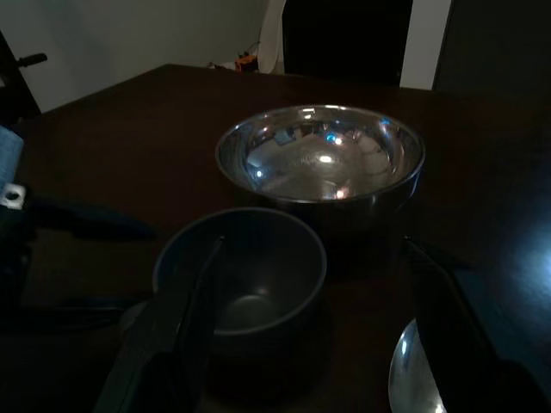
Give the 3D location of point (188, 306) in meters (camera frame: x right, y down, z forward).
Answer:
(-0.018, 0.022, 0.072)

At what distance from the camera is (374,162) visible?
1.045 ft

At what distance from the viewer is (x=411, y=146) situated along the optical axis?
28.9cm

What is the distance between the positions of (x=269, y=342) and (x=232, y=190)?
4.81 inches

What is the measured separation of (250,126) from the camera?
331 millimetres

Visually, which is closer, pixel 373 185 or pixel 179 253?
pixel 179 253

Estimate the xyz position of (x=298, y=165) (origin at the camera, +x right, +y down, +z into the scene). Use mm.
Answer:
(21, -35, 335)

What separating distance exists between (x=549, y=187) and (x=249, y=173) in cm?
29.0

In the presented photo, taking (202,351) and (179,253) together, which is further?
(179,253)

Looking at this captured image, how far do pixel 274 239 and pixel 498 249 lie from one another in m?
0.179

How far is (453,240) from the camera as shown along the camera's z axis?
0.924ft

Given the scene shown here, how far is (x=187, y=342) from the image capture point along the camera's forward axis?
0.069 m

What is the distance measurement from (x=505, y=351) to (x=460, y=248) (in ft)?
0.771

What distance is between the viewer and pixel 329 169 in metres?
0.331

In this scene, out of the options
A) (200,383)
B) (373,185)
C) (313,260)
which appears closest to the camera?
(200,383)

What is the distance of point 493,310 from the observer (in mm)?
71

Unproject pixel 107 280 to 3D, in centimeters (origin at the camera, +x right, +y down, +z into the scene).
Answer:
(-12.9, 6.1, 26.3)

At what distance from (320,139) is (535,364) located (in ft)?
0.975

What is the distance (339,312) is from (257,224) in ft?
0.264

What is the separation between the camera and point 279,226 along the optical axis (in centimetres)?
23.1

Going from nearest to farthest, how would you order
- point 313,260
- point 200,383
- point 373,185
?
point 200,383
point 313,260
point 373,185

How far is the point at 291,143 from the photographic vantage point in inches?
13.47
